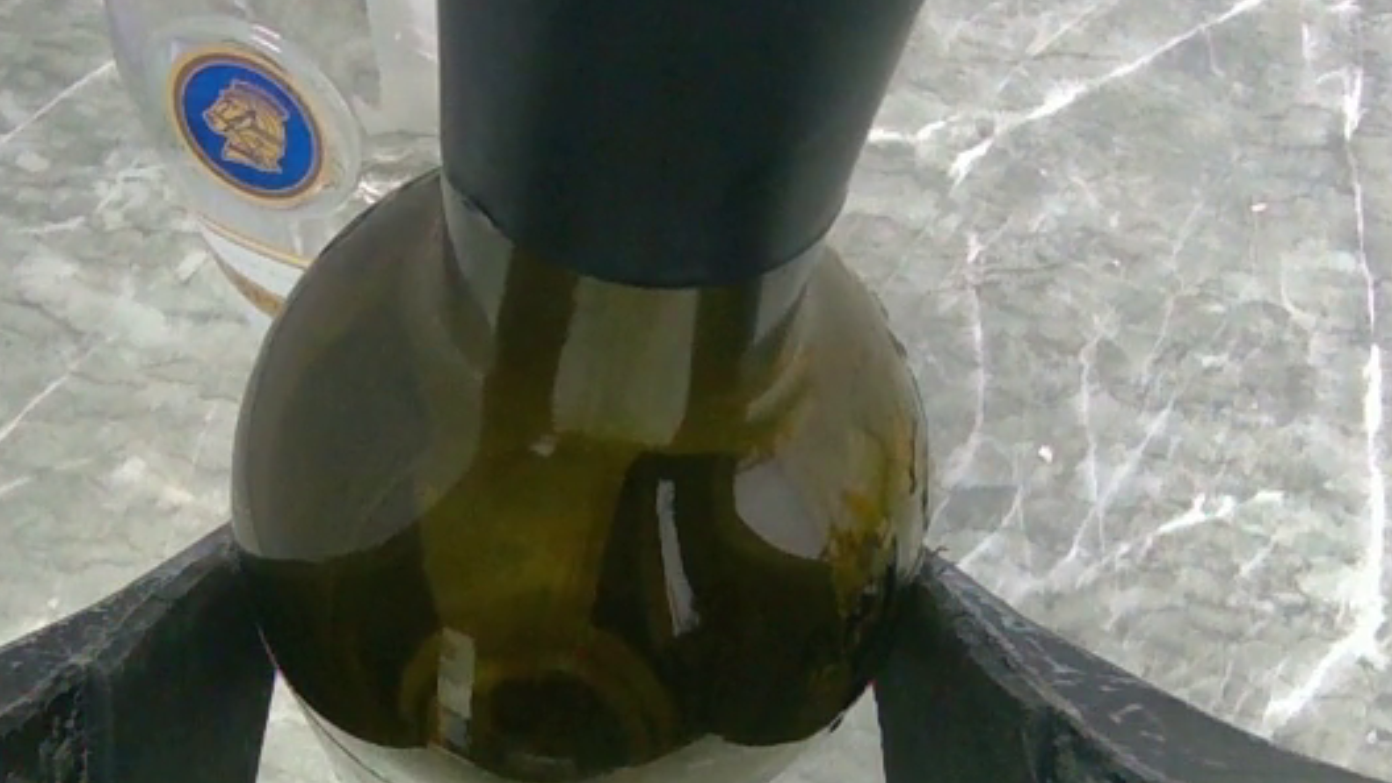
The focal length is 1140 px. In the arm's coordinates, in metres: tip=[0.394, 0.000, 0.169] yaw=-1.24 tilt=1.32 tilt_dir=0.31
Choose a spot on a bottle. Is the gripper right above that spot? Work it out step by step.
Bottle: at (583, 462)
Going straight down, the gripper lands at: (585, 552)
Offset right in the image ≈ -0.004 m
Offset up in the image ≈ -0.010 m (measured parallel to the ground, though from here the point appears above the landing spot)
Image right, in the arm's axes = (cos(yaw), sin(yaw)) = (cos(-1.24), sin(-1.24)) = (0.325, -0.946)
Image up, in the arm's axes = (-sin(yaw), cos(yaw)) = (0.946, 0.325)
Move = offset right × image right + offset up × image up = -0.004 × (0.325, -0.946) + (-0.010) × (0.946, 0.325) = (-0.011, 0.001) m
Goal = tip + move = (0.394, 0.000) + (-0.011, 0.001) = (0.383, 0.001) m
Distance to move = √((-0.011)² + 0.001²) = 0.011 m
Lined up (within 0.02 m)? 0.011 < 0.02, so yes
